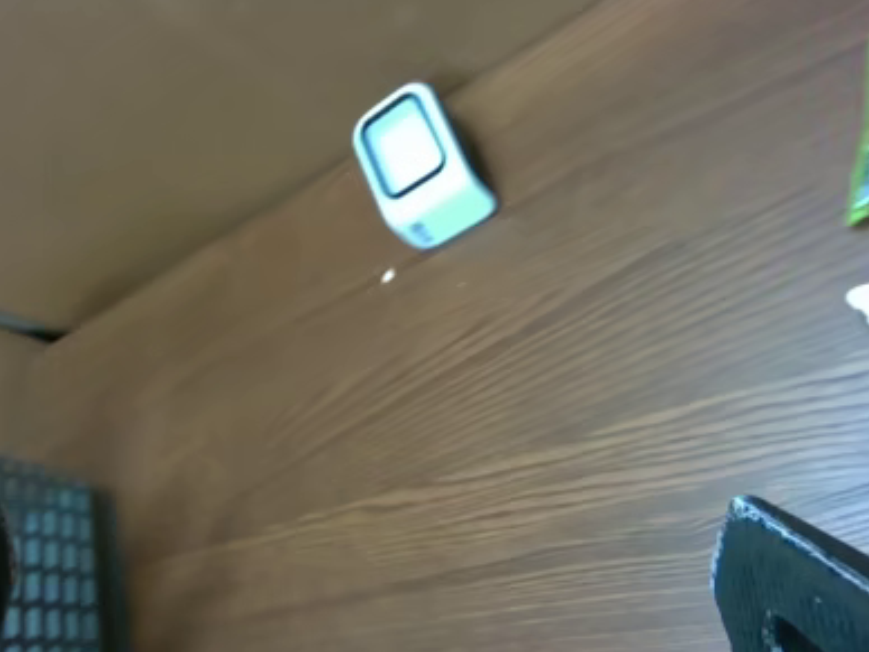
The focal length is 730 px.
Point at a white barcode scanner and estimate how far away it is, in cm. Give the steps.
Location: (435, 196)
Opposite edges: (379, 103), (456, 237)
Apparent size = √((456 − 379)² + (237 − 103)²) = 155 px
True size ≈ 14.4 cm
Depth = focal length × true size ÷ apparent size = 730 × 14.4 ÷ 155 = 67.8 cm
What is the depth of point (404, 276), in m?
0.712
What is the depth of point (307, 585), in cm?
65.8
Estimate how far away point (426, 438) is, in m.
0.629
